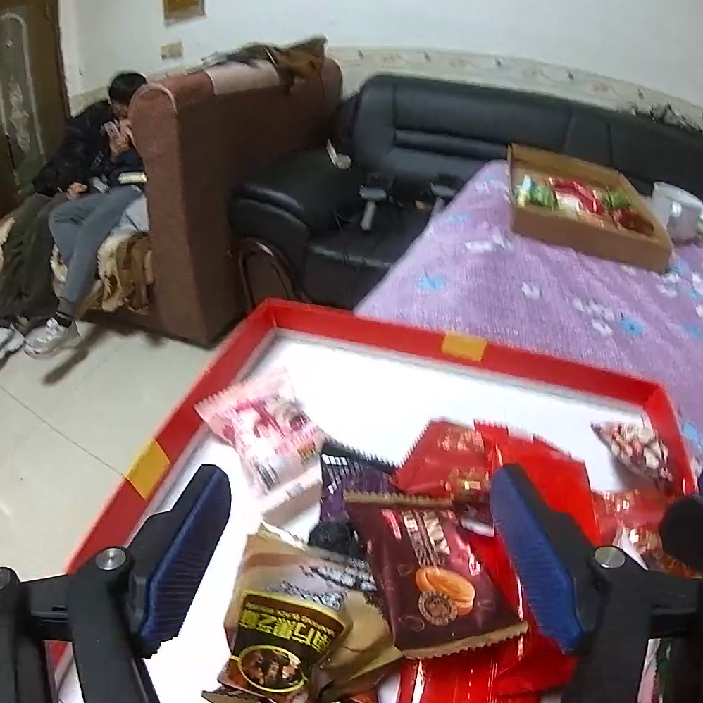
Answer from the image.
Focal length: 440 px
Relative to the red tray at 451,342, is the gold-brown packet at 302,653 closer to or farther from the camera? closer
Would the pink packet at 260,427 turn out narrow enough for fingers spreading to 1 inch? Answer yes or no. no
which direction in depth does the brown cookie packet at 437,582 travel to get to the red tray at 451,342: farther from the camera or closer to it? farther
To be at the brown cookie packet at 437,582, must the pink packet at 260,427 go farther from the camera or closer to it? closer
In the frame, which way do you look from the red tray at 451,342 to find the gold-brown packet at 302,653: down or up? down
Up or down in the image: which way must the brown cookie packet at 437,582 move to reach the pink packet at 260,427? up
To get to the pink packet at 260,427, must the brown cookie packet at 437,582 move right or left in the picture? left
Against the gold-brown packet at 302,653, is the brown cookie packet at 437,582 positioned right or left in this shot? right
